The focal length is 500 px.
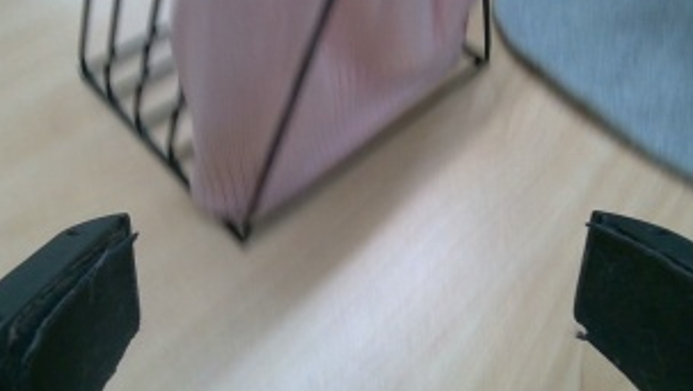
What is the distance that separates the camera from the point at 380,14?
0.698ft

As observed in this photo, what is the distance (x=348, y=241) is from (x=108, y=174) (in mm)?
126

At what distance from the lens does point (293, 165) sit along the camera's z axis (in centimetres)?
22.7

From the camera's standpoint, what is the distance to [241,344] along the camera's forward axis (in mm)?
198

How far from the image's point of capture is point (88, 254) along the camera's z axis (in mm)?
75

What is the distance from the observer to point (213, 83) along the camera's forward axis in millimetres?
175

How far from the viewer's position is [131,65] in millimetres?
290

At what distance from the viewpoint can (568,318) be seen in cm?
21.6

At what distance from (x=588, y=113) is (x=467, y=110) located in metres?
0.068

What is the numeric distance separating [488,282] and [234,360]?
0.374 ft

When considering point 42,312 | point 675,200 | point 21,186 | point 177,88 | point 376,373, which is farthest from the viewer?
point 177,88

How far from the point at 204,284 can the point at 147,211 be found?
50 millimetres

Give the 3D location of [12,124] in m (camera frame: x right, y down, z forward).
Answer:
(-0.185, -0.039, 0.257)

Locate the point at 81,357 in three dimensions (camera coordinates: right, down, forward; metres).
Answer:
(-0.039, 0.024, 0.070)

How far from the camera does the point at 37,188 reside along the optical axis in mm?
234

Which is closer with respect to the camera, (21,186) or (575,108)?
(21,186)

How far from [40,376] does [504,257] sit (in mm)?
204

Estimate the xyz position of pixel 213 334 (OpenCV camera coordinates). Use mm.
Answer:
(-55, 58, 199)

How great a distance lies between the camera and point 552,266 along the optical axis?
231 mm

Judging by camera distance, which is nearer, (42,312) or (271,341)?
(42,312)

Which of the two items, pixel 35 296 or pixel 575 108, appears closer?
pixel 35 296

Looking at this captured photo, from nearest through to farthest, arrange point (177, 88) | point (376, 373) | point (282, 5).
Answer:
point (282, 5)
point (376, 373)
point (177, 88)

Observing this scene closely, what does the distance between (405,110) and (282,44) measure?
12.3 cm
